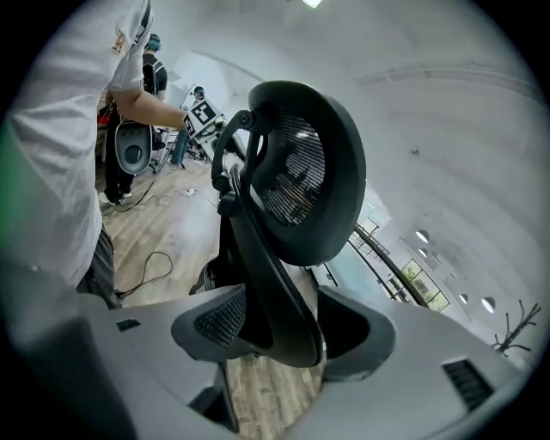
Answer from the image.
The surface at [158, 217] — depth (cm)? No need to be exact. 127 cm.
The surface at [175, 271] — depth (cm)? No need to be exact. 99 cm.
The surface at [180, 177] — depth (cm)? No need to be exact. 218 cm.
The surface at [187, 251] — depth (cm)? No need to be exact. 123 cm.
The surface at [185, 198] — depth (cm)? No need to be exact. 182 cm.
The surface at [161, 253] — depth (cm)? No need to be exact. 103 cm.
